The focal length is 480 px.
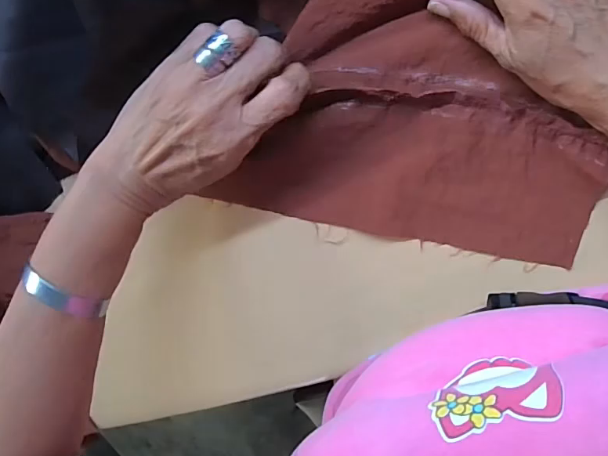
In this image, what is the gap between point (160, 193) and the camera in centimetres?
24.8

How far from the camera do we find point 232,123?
0.222 metres

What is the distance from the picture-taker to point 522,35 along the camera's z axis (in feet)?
0.626

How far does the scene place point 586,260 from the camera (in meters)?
0.259

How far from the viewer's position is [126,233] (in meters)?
0.251

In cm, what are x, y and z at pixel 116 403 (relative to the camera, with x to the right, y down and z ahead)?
(-19.0, 16.0, 41.6)

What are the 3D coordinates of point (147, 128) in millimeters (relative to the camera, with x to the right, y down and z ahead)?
(-80, -48, 228)

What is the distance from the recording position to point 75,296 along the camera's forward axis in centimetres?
23.7

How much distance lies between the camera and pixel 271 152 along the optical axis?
0.903ft

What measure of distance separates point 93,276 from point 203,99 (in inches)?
4.29

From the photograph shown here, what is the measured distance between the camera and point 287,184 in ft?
0.931

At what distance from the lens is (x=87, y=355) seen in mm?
246

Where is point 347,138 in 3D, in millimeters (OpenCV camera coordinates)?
(23, -49, 260)
